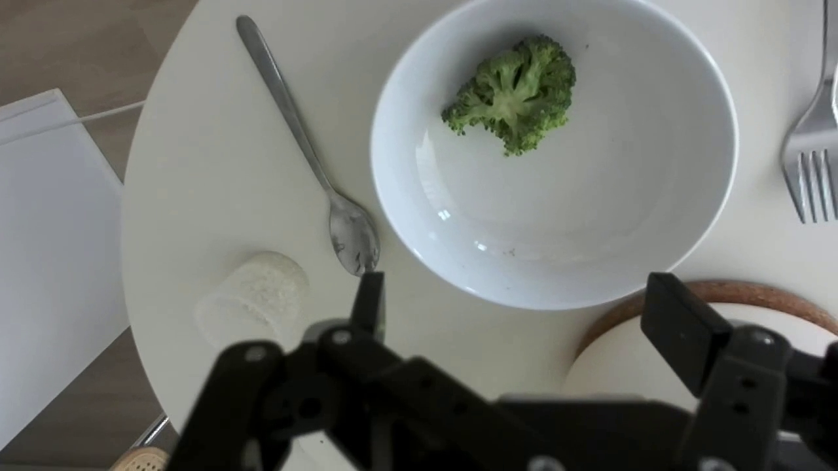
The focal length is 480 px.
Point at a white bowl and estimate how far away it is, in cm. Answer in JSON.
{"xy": [608, 176], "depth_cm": 28.8}
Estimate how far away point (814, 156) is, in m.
0.259
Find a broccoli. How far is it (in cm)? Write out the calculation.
Position in the image: (516, 95)
Edges: (491, 133), (560, 44)
Apparent size = √((560 − 491)² + (133 − 44)²) = 113 px
Actual size ≈ 5.8 cm
Distance = focal length × actual size ÷ apparent size = 480 × 5.8 ÷ 113 = 24.6 cm
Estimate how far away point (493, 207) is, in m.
0.318
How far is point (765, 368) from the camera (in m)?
0.097
